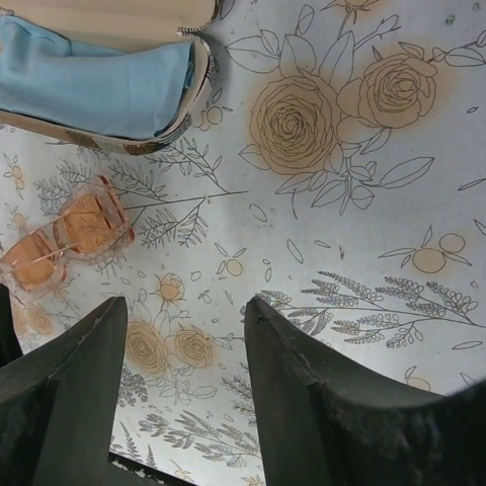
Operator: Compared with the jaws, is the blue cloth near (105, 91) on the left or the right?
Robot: Left.
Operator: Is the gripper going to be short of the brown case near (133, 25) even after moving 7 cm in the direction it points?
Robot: Yes.
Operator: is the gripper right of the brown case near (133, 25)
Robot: Yes.
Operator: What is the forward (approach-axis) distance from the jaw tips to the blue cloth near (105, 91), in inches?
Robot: About 4.0 in.
